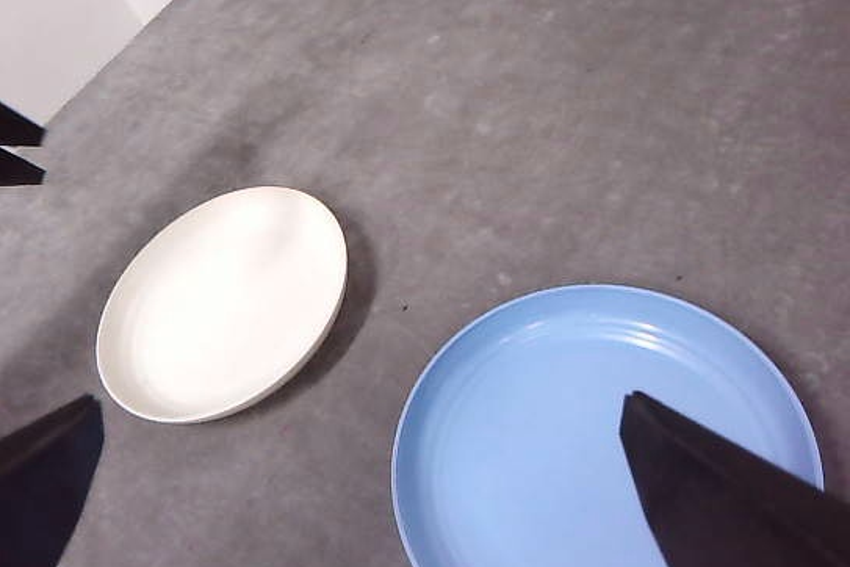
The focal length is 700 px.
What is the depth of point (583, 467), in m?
0.363
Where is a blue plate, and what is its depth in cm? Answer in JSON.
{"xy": [608, 455], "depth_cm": 36.2}
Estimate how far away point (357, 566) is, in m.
0.380
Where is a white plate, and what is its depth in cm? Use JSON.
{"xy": [226, 301], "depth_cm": 52.9}
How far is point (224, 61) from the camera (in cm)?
73.7
